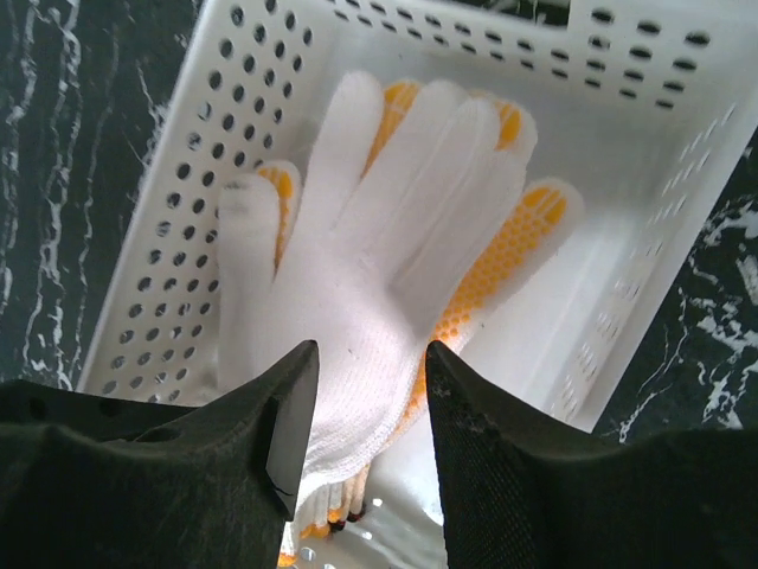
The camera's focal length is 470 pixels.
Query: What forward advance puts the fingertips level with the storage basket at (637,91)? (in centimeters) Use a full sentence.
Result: The axial distance from the jaws to the storage basket at (637,91) is 10.1 centimeters.
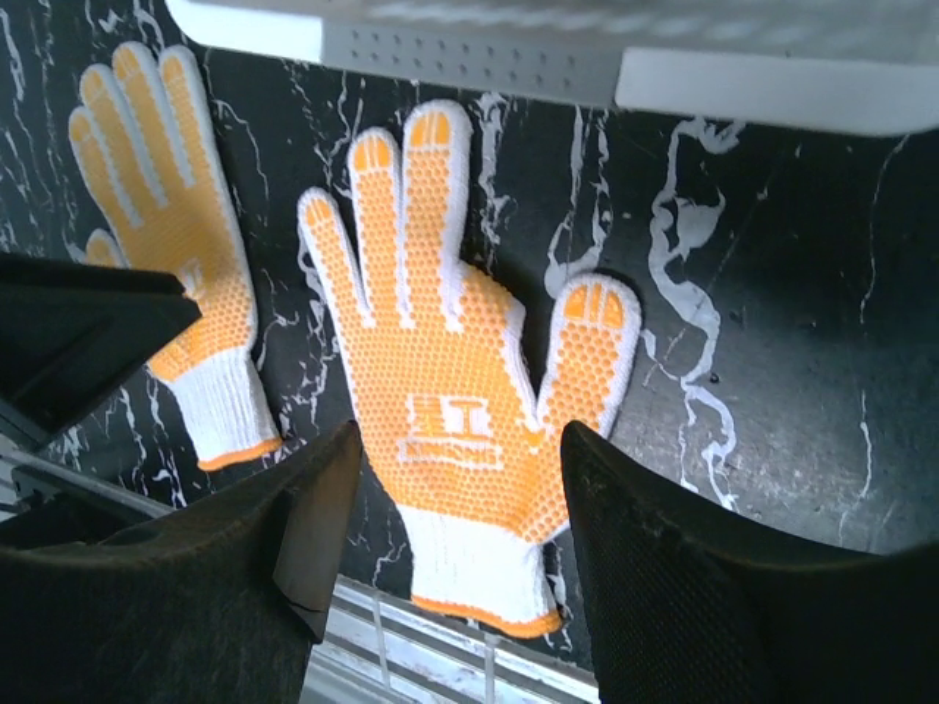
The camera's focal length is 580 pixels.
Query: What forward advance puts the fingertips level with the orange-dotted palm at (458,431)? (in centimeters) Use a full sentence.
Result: The axial distance from the jaws to the orange-dotted palm at (458,431) is 5.8 centimeters.
